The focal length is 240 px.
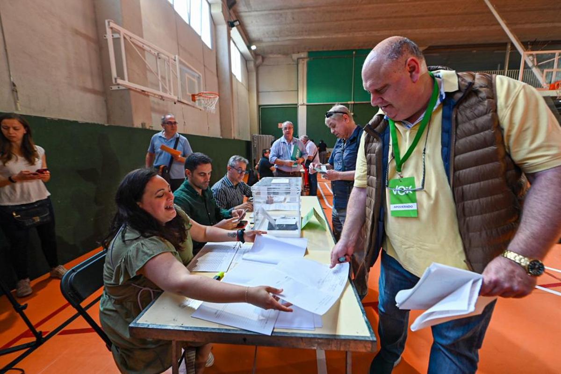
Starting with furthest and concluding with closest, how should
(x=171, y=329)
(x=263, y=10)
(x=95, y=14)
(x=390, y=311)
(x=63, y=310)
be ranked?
(x=263, y=10), (x=95, y=14), (x=63, y=310), (x=390, y=311), (x=171, y=329)

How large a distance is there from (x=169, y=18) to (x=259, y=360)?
587 cm

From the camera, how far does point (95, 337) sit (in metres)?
1.65

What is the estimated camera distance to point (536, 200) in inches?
27.3

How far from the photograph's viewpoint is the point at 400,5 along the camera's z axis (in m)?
7.18

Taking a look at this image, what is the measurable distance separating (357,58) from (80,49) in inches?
399

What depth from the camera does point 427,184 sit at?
2.83ft

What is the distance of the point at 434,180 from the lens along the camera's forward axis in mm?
849

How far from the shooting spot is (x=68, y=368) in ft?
4.61

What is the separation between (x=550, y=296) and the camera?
2012 millimetres

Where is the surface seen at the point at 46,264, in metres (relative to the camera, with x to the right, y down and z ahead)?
(-2.30, 0.76, 2.35)

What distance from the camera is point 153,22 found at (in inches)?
167

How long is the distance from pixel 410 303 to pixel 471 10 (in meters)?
10.7

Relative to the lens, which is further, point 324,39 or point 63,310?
point 324,39

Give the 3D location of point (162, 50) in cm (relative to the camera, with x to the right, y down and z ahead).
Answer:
(-198, -230, 404)

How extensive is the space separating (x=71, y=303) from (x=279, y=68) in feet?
38.7

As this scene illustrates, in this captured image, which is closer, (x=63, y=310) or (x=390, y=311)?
(x=390, y=311)

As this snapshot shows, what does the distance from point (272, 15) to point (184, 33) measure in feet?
11.7

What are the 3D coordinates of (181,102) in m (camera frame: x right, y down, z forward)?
(-1.97, -1.68, 4.77)

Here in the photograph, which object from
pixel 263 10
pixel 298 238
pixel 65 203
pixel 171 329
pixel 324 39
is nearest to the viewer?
pixel 171 329

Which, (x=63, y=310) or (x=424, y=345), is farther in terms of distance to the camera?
(x=63, y=310)

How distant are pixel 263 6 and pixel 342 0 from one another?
7.51 feet

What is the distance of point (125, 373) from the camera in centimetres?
98
